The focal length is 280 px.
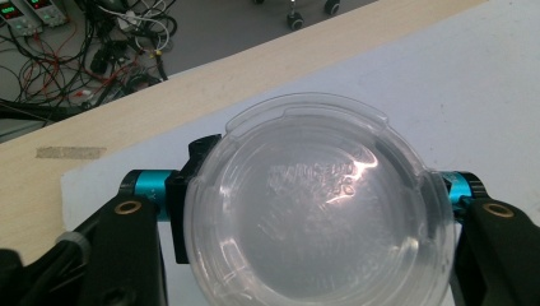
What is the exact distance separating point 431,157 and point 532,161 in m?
0.094

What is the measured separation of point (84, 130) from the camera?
0.284 meters

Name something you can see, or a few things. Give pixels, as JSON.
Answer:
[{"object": "clear lid", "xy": [319, 204]}]

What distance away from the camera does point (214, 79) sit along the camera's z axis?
308 millimetres

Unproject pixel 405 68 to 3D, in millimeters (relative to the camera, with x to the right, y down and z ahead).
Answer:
(144, -90, 292)

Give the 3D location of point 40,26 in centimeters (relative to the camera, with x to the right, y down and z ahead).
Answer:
(-94.6, -52.2, 112.9)

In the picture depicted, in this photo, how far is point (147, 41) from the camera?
113.1cm

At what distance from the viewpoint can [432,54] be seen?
0.980ft

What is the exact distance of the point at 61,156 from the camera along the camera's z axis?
274 millimetres

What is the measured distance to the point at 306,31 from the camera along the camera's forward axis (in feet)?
1.105

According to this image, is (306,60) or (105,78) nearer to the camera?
(306,60)

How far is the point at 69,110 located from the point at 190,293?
104.5cm

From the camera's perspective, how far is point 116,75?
3.475 feet

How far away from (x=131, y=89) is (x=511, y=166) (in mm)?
1107

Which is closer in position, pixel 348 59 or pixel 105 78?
pixel 348 59

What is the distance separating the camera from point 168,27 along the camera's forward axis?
3.834 feet

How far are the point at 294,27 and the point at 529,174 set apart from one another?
107.3cm

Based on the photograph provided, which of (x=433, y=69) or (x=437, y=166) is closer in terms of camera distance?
(x=437, y=166)
